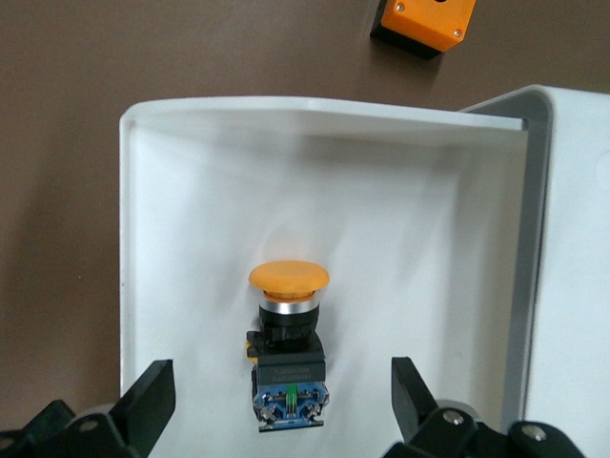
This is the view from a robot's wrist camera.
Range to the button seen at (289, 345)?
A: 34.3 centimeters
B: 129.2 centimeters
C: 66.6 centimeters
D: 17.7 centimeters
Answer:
D
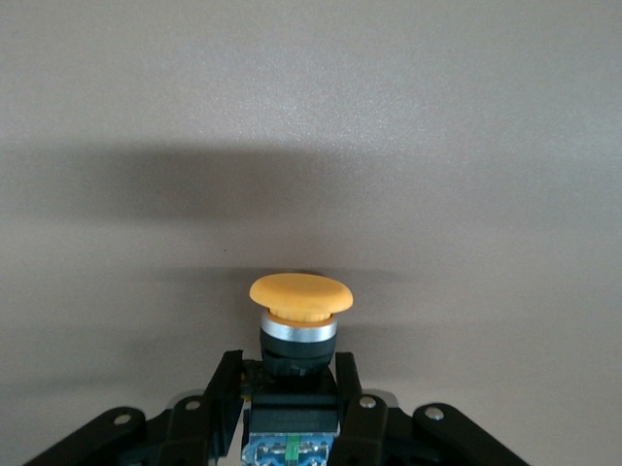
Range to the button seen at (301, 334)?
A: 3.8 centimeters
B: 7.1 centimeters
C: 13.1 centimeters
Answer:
C
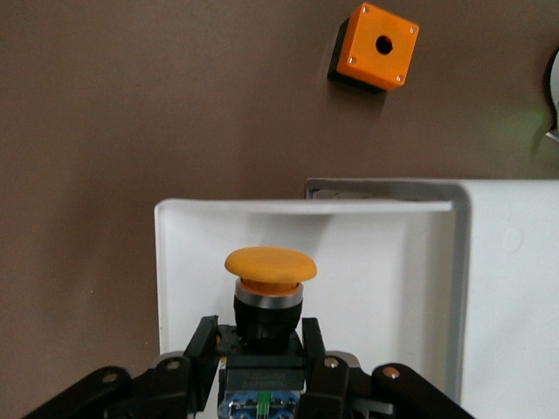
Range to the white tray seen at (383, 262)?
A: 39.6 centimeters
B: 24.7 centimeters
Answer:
B
